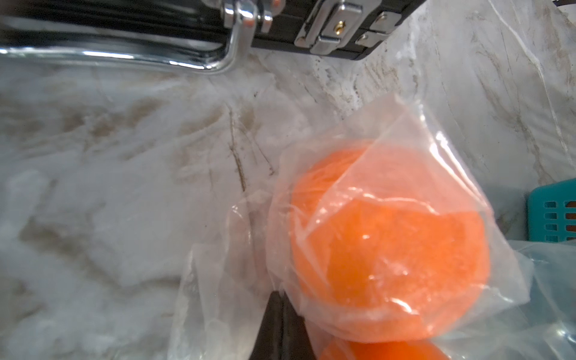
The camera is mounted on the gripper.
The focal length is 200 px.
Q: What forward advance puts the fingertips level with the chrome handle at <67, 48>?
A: 3.4cm more.
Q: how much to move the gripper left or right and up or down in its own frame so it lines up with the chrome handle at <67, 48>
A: Shift 8.8cm left and 9.8cm up.
